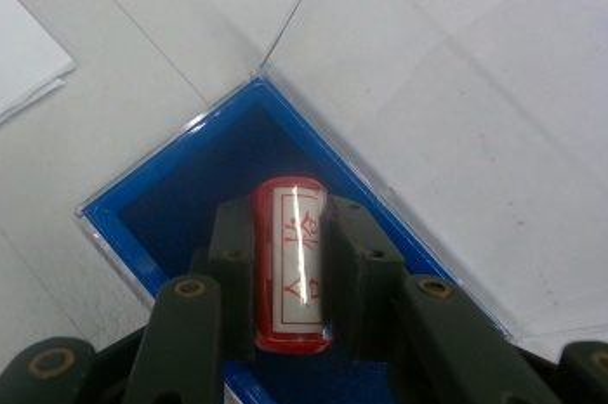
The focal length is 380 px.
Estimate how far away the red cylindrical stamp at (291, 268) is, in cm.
9.6
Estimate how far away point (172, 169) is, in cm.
13.2
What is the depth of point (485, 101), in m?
0.17
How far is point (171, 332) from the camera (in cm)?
6.0
